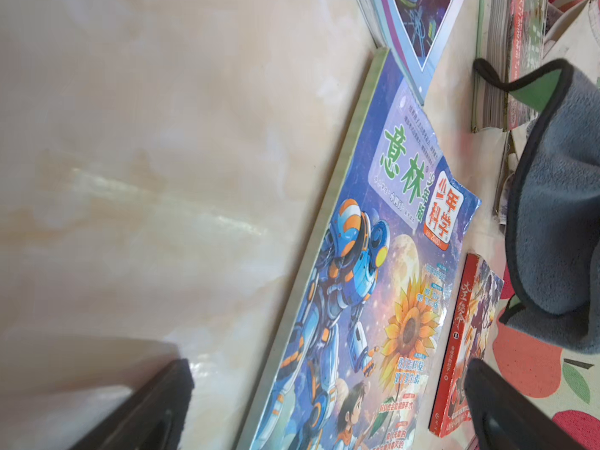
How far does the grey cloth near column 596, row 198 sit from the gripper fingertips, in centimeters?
23.4 cm
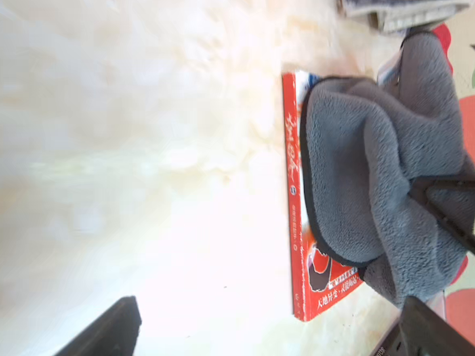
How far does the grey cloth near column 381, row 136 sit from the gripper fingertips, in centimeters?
14.8 cm
